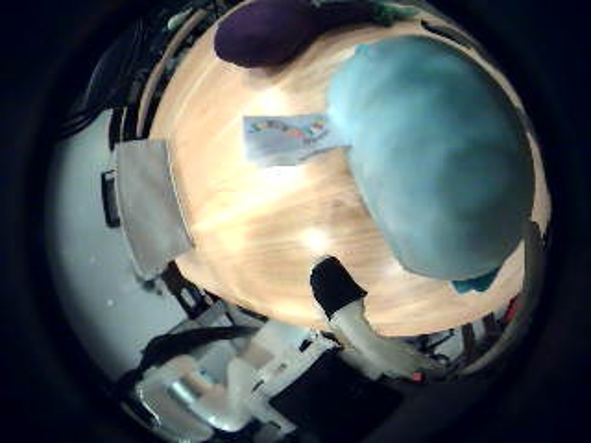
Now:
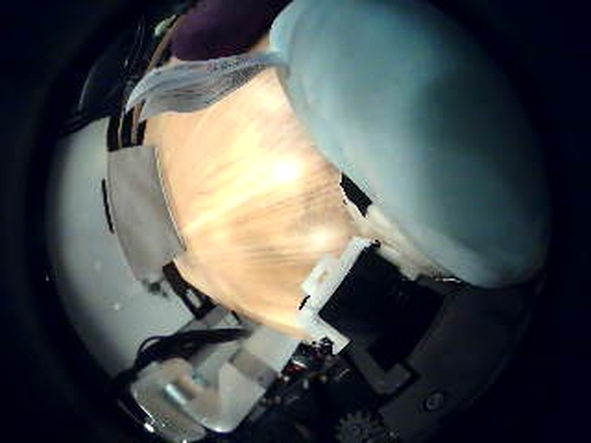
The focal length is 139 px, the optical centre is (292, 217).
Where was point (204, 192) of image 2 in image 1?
[222, 192]
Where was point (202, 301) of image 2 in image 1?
[196, 301]
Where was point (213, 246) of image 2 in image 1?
[225, 243]
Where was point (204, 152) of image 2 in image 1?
[226, 155]
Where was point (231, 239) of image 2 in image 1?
[246, 237]
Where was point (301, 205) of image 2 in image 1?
[320, 208]
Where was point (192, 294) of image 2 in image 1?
[187, 293]
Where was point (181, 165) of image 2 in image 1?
[198, 164]
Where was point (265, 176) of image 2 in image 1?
[289, 182]
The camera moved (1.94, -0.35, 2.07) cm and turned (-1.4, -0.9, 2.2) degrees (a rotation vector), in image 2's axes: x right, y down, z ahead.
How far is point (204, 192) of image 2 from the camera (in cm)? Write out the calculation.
Match in image 1: (222, 192)
Lens distortion: too large to triangulate
Depth ≈ 16.2 cm
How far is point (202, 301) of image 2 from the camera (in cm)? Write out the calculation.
Match in image 1: (196, 301)
Lens distortion: too large to triangulate
Depth ≈ 197.6 cm
